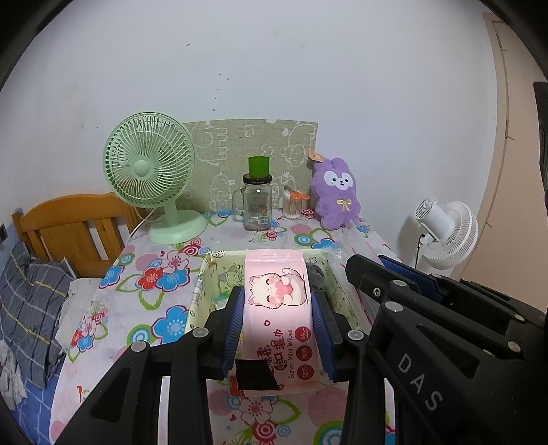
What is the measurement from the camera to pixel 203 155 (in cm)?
56.2

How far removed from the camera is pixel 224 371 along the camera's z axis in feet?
0.214

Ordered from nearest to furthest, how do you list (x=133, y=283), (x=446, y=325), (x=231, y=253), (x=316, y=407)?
(x=446, y=325)
(x=316, y=407)
(x=231, y=253)
(x=133, y=283)

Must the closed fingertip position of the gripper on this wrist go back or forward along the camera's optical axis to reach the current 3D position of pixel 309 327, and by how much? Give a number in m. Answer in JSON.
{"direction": "back", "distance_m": 0.022}

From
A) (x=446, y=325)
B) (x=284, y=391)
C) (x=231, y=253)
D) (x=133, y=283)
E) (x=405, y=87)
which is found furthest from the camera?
(x=405, y=87)

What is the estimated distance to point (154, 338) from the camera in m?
0.265

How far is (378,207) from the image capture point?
2.413 feet

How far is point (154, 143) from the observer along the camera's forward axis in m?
0.321

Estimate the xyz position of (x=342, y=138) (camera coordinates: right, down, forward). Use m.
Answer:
(0.208, -0.317, 0.588)

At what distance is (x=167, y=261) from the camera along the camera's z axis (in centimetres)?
43.1

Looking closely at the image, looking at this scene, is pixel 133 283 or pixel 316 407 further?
pixel 133 283

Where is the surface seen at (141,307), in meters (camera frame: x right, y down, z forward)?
(-0.244, 0.123, 0.313)

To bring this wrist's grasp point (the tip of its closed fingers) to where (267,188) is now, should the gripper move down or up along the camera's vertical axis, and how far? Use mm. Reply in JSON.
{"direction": "up", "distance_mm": 160}

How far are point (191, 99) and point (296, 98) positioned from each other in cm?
30.0

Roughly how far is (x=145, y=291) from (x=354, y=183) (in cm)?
60.8

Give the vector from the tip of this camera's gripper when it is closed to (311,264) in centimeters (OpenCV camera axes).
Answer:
(5.5, 0.4, 19.2)

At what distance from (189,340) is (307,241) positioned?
1.518 feet

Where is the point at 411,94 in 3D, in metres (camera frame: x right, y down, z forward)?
(0.488, -0.521, 0.504)

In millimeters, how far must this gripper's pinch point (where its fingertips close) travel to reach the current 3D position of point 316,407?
192

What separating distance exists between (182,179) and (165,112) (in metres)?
0.277

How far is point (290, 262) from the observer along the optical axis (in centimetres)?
13.6

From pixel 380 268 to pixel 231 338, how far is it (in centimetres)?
8.1

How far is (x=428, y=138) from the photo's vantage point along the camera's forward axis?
1.964 ft

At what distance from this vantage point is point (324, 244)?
0.508 m

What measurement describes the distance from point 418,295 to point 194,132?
2.073 feet

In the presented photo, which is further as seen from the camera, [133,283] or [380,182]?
[380,182]

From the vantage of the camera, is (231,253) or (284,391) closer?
(284,391)
